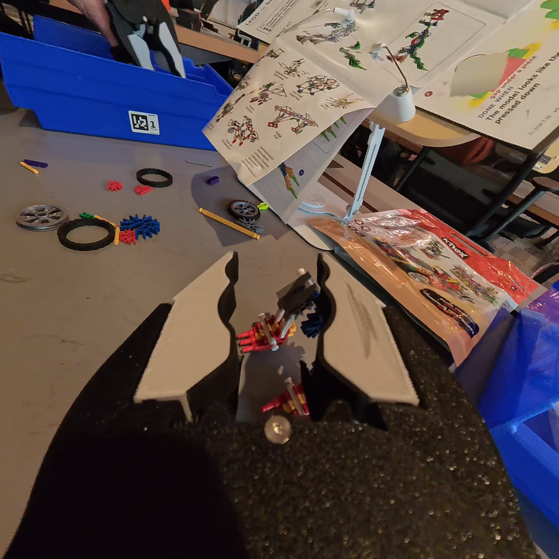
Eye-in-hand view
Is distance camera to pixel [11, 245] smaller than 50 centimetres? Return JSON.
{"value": true}
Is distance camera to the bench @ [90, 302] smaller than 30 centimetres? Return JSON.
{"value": true}
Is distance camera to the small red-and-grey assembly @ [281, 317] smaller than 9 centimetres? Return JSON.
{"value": false}
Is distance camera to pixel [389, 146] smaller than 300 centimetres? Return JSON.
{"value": true}
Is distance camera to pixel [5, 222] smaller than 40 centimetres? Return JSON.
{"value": true}
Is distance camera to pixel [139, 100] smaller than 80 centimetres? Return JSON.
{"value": true}
